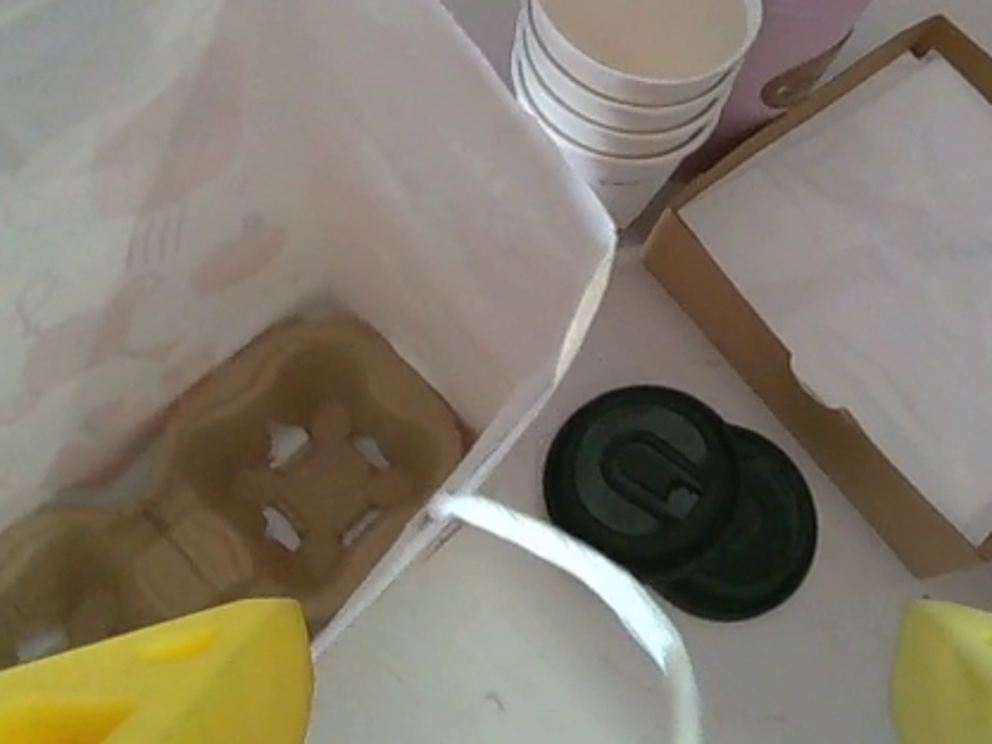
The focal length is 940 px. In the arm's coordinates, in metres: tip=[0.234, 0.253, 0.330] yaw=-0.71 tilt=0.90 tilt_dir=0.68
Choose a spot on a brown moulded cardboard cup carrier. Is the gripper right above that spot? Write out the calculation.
Brown moulded cardboard cup carrier: pixel (250, 493)
Spot straight below the gripper: (426, 704)
Gap right in the image ≈ -0.079 m
Gap up in the image ≈ 0.080 m
Image right, in the arm's axes = (cos(yaw), sin(yaw)) = (cos(-0.71), sin(-0.71)) = (0.758, -0.652)
Image up, in the arm's axes = (-sin(yaw), cos(yaw)) = (0.652, 0.758)
Move = gap right × image right + gap up × image up = -0.079 × (0.758, -0.652) + 0.080 × (0.652, 0.758) = (-0.008, 0.112) m
New position = tip + move = (0.234, 0.253) + (-0.008, 0.112) = (0.226, 0.365) m
Distance to move = √((-0.008)² + 0.112²) = 0.112 m
Lined up (within 0.02 m)? 0.112 ≥ 0.02, so no
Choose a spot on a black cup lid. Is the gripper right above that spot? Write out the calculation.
Black cup lid: pixel (648, 469)
Spot straight below the gripper: (426, 704)
Gap right in the image ≈ 0.087 m
Gap up in the image ≈ 0.096 m
Image right, in the arm's axes = (cos(yaw), sin(yaw)) = (cos(-0.71), sin(-0.71)) = (0.758, -0.652)
Image up, in the arm's axes = (-sin(yaw), cos(yaw)) = (0.652, 0.758)
Move = gap right × image right + gap up × image up = 0.087 × (0.758, -0.652) + 0.096 × (0.652, 0.758) = (0.129, 0.016) m
New position = tip + move = (0.234, 0.253) + (0.129, 0.016) = (0.363, 0.269) m
Distance to move = √(0.129² + 0.016²) = 0.130 m
Lined up (within 0.02 m)? 0.130 ≥ 0.02, so no
